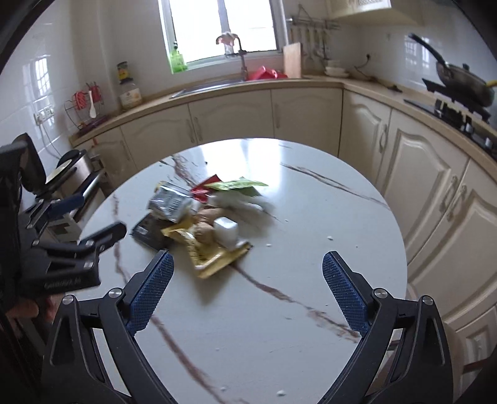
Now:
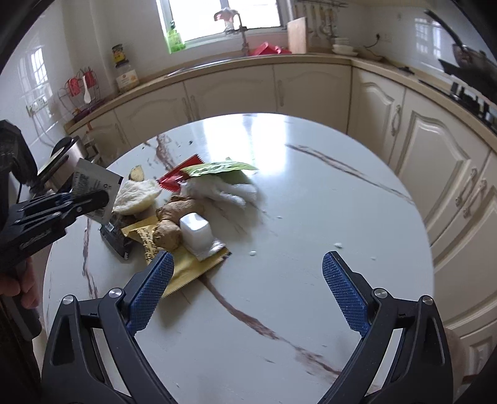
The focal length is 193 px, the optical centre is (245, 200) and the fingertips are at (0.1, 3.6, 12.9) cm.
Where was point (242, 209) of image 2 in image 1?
[258, 215]
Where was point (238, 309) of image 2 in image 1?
[262, 283]
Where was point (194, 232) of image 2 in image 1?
[226, 230]
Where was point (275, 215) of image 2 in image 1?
[283, 219]
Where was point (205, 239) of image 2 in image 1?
[234, 235]
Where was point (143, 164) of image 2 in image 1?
[166, 180]
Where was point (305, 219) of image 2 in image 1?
[305, 221]
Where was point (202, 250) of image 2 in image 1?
[231, 244]
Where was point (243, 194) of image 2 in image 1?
[260, 203]
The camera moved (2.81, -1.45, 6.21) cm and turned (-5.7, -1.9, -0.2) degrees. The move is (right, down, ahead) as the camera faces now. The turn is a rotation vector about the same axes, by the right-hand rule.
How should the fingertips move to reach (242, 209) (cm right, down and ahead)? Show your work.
Same point in image 1: (258, 215)
Lens distortion: small
Corrected for the turn = (258, 215) rotated by (5.7, 1.9, 0.2) degrees = (264, 196)
Disparity in x = 264 − 242 = 22 px
Pixels from centre = 264 − 245 = 19 px
Depth = (focal length × move right − pixels from centre × move ahead) / disparity = (193 × 2.81 − 19 × 6.21) / 22 = (542.33 − 117.99) / 22 = 424.34 / 22 = 19.3 cm
Right of the camera = (x − centre x) × depth / focal length = (242 − 245) × 19.3 / 193 = -0.3 cm
Down from the camera = (y − centre y) × depth / focal length = (209 − 200) × 19.3 / 193 = 0.9 cm
From the fingertips = (right, down, depth) − fingertips = (-0.3, 0.9, 19.3) − (0.1, 3.6, 12.9) = (-0.4, -2.7, 6.4) cm
Between the fingers? no
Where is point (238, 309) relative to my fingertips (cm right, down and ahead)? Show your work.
Same point in image 1: (262, 283)
Lens distortion: too large to triangulate
Depth ≈ 12.5 cm
Right of the camera ≈ -0.5 cm
Down from the camera ≈ 7.9 cm
From the fingertips = (right, down, depth) − fingertips = (-0.5, 7.9, 12.5) − (0.1, 3.6, 12.9) = (-0.6, 4.3, -0.4) cm
Between the fingers? no
